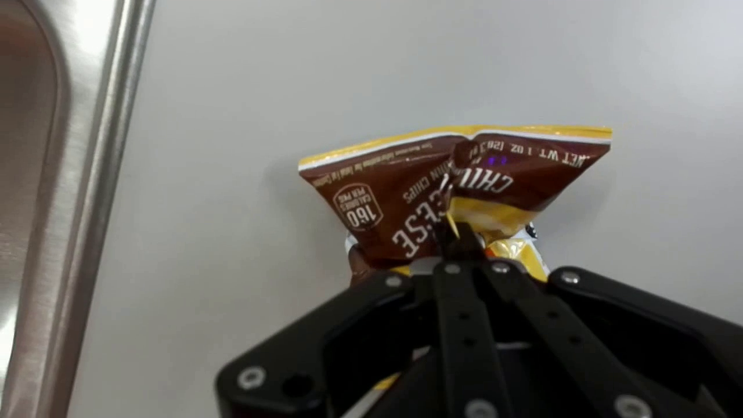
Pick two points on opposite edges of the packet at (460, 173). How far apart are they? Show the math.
True size ≈ 4.1 cm
Edges: (449, 126), (474, 230)
Size in pixels = √((474 − 449)² + (230 − 126)²) = 107 px
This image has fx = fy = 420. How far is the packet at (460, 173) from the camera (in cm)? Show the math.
Depth = focal length × true size ÷ size in pixels = 420 × 4.1 ÷ 107 = 16.1 cm
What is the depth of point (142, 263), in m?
0.213
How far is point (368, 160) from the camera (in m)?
0.154
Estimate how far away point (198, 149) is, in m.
0.201
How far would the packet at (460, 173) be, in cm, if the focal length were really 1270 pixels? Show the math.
Depth = focal length × true size ÷ size in pixels = 1270 × 4.1 ÷ 107 = 48.7 cm
